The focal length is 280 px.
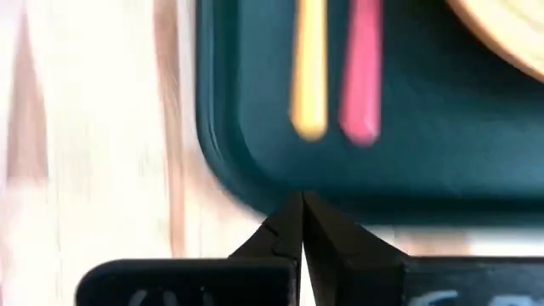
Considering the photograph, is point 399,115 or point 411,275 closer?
point 411,275

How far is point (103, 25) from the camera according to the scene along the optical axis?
173 millimetres

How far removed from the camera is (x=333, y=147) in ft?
0.52

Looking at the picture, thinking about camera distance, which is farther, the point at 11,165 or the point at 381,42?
the point at 11,165

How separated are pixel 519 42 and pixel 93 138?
24.6cm

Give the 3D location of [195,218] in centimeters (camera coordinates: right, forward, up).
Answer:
(-5.0, 17.0, -4.0)

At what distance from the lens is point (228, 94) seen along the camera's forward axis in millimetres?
156

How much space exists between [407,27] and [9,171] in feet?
0.87

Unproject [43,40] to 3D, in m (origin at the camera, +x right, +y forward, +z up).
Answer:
(-0.150, 0.176, 0.074)

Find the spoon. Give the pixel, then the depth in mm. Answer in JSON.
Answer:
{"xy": [309, 69], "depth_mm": 158}

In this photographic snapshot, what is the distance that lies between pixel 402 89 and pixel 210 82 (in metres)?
0.11

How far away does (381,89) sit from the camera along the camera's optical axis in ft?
0.51

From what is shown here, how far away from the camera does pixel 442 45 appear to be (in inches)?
6.04

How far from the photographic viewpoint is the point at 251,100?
6.39 inches

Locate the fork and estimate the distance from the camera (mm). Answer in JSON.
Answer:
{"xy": [362, 69], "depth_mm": 154}

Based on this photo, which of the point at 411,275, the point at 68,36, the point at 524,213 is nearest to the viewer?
the point at 411,275

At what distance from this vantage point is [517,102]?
15.1 centimetres

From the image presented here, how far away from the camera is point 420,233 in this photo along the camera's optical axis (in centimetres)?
16.0
